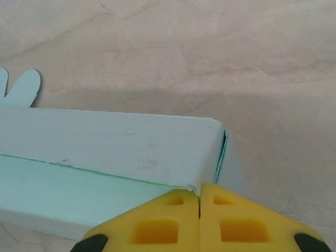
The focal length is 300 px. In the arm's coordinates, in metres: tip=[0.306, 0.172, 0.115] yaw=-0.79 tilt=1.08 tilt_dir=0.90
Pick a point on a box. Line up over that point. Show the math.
Box: pixel (84, 142)
Spot straight below the gripper: (237, 248)
Gap right in the image ≈ -0.046 m
Gap up in the image ≈ 0.026 m
Image right, in the arm's axes = (cos(yaw), sin(yaw)) = (cos(-0.79), sin(-0.79)) = (0.704, -0.710)
Image up, in the arm's axes = (-sin(yaw), cos(yaw)) = (0.710, 0.704)
Move = gap right · image right + gap up · image up = -0.046 · (0.704, -0.710) + 0.026 · (0.710, 0.704) = (-0.014, 0.051) m
New position = tip + move = (0.306, 0.172) + (-0.014, 0.051) = (0.292, 0.223) m
Length of the move = √((-0.014)² + 0.051²) = 0.053 m
Lined up already (within 0.02 m)? 0.053 ≥ 0.02, so no
